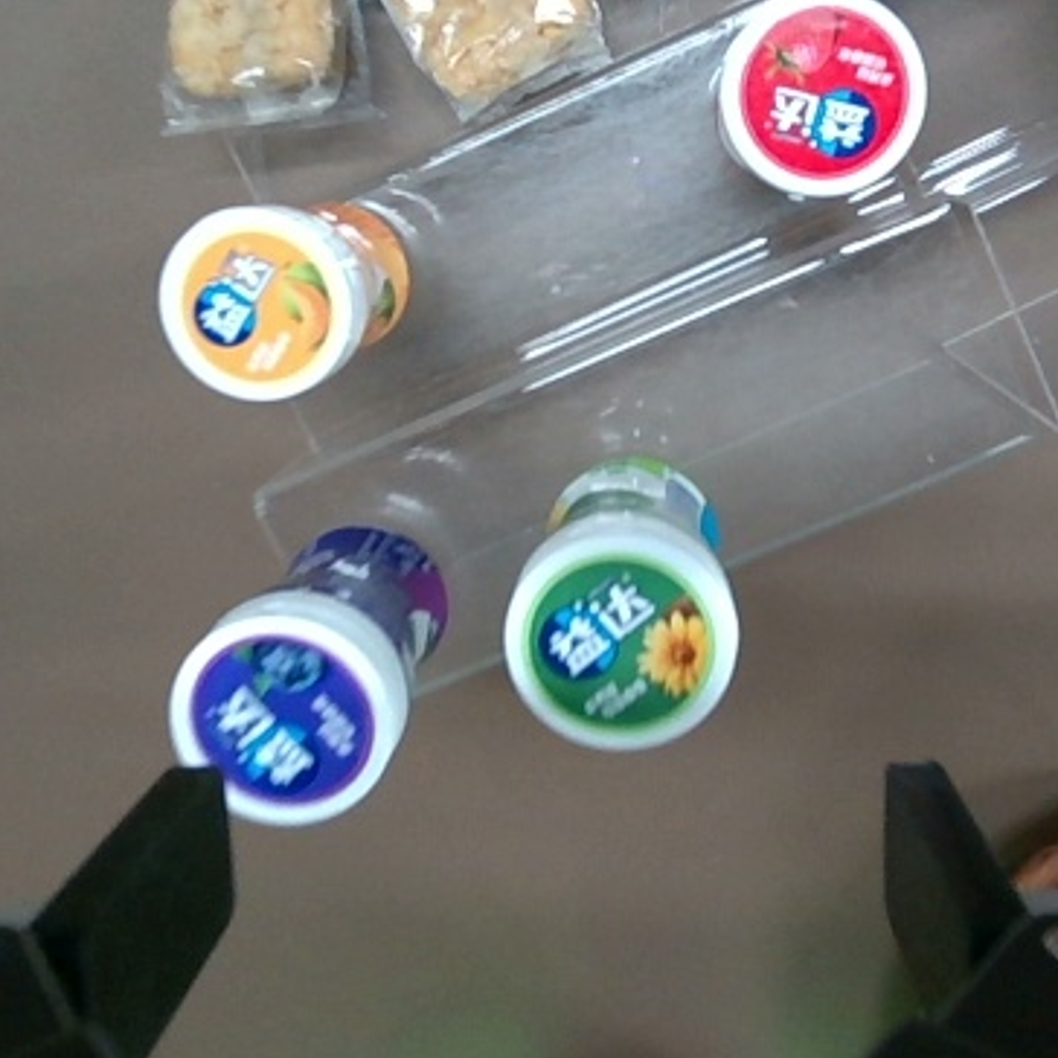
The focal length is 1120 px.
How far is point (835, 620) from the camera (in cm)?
50.2
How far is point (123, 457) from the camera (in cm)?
50.1
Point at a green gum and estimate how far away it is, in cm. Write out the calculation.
Position in the image: (620, 629)
Opposite edges: (504, 639), (728, 579)
Apparent size = √((728 - 504)² + (639 - 579)²) = 232 px
Physical size ≈ 5.5 cm
Distance = focal length × physical size / apparent size = 1120 × 5.5 / 232 = 26.6 cm
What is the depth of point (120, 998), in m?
0.110
